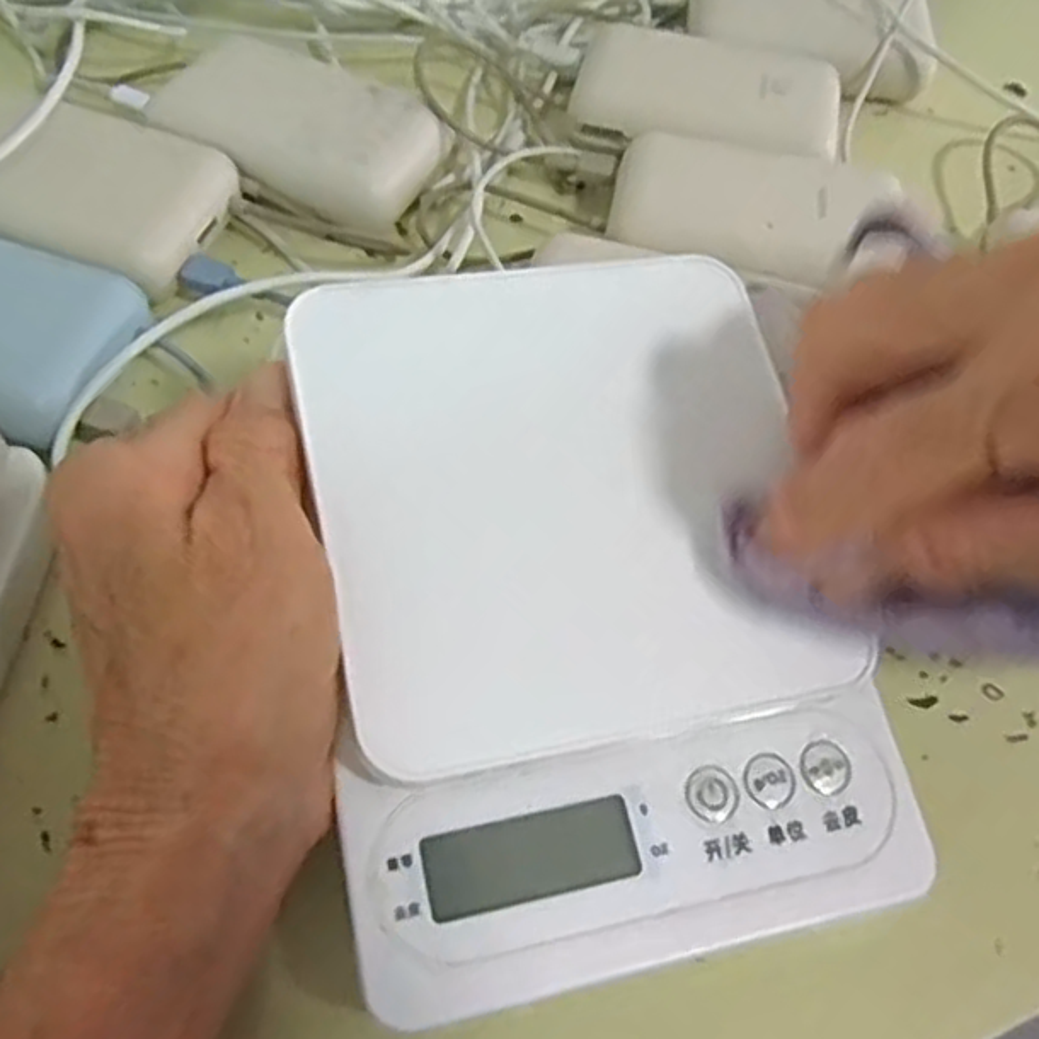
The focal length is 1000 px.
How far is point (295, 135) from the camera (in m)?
0.360
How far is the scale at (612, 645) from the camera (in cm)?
23.6
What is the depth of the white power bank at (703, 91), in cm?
39.8
